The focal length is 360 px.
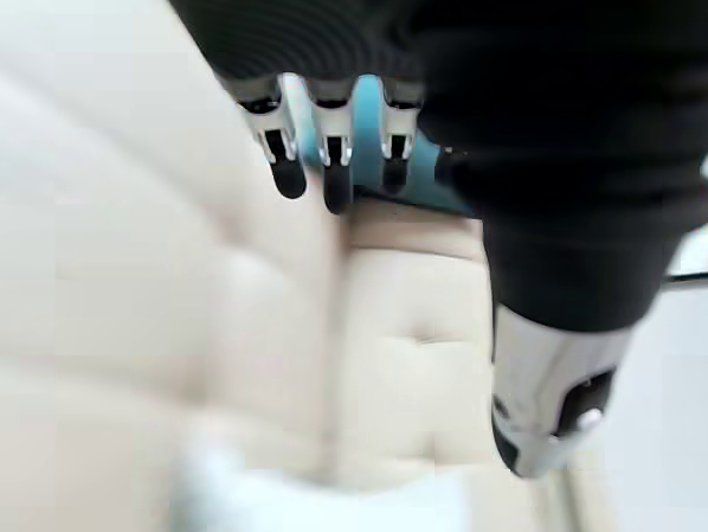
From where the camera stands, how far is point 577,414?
0.078 metres

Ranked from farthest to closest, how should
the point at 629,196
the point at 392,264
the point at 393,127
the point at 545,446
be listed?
the point at 392,264 > the point at 393,127 > the point at 545,446 > the point at 629,196

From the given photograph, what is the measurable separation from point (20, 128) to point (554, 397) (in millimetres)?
301

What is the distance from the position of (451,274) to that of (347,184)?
0.648m

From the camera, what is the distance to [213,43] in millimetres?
71

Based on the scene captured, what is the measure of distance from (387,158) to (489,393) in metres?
0.628

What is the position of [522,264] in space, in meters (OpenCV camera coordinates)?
(0.032, 0.000, 0.066)

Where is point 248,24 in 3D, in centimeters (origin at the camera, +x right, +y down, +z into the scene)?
(-1.9, -4.3, 6.5)

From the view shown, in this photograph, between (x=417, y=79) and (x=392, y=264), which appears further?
(x=392, y=264)

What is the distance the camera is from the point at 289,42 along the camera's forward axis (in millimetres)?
66

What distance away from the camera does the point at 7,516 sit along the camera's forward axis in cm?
18.7

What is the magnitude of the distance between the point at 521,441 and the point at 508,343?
0.099 feet

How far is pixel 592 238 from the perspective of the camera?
57 mm

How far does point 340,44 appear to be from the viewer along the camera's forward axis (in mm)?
63

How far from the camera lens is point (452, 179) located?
0.069 metres

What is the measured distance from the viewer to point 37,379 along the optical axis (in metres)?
0.210

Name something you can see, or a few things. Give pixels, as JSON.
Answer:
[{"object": "teal cushion", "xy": [367, 139]}]

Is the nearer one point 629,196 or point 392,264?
point 629,196
